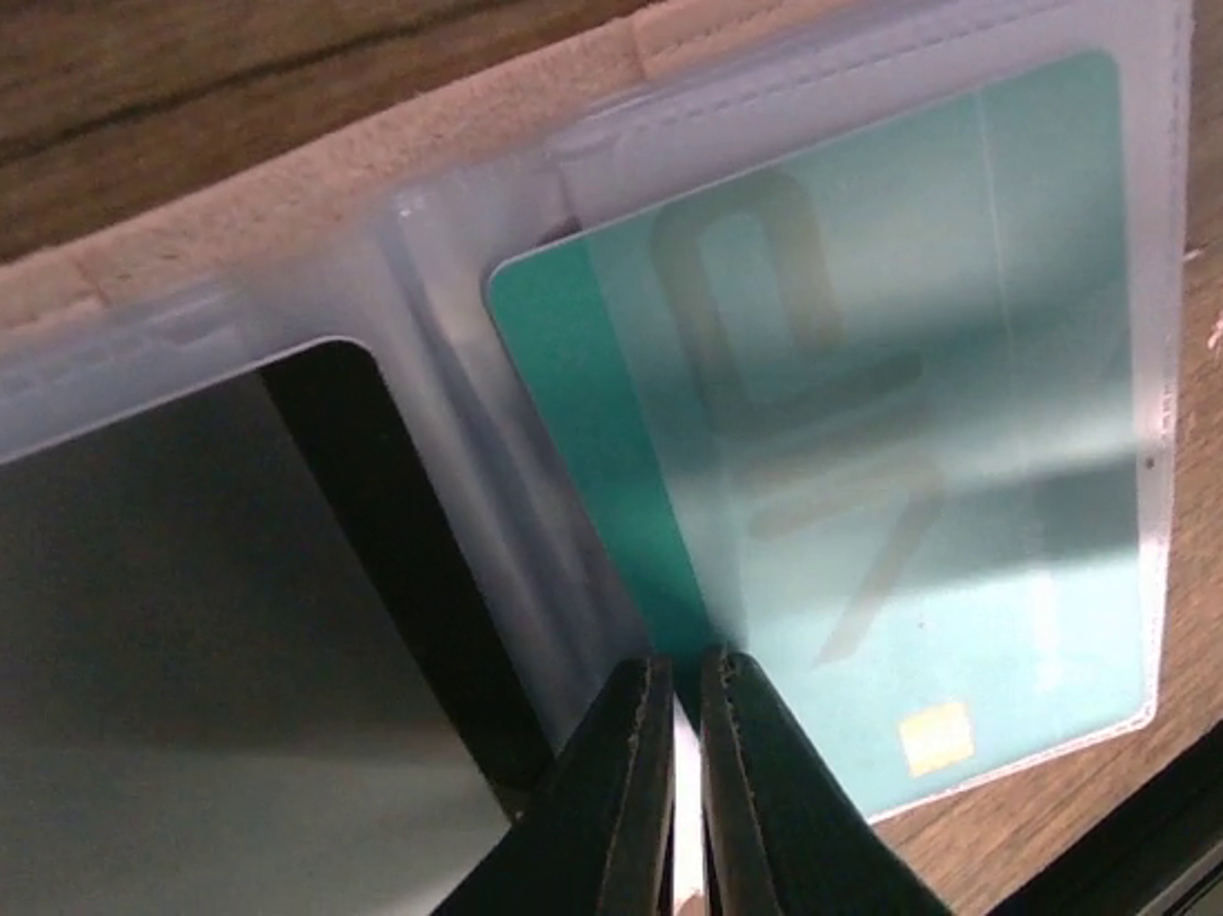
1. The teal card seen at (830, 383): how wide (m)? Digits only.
0.060
